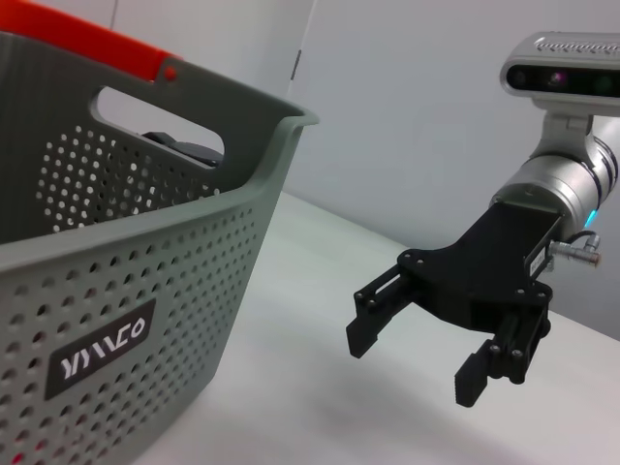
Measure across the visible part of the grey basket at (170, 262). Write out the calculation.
Actual size ≈ 23.5 cm
Edge pixels: (158, 76), (158, 435)
Size in pixels = 435 − 76 = 359 px
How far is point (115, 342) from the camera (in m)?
0.24
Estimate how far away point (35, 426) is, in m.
0.21
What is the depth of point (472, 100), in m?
0.79
